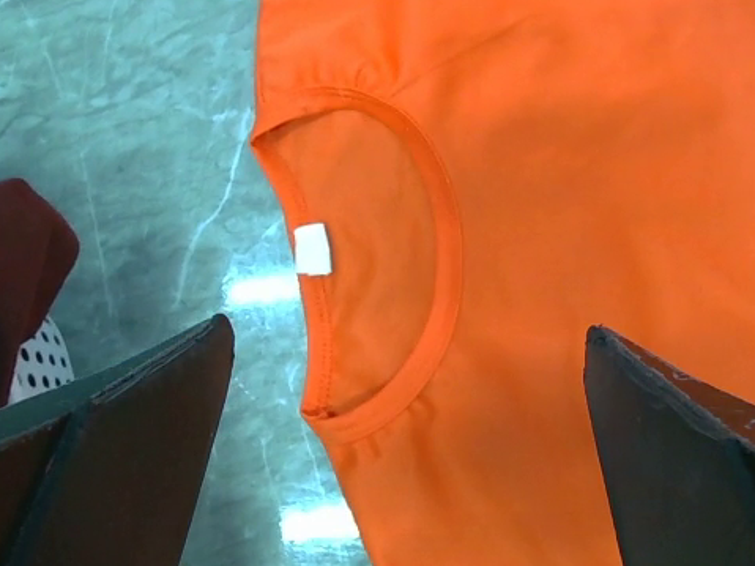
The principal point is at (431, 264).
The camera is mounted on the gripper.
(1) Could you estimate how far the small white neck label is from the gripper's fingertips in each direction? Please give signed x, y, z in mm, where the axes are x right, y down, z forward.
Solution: -55, -23, 167
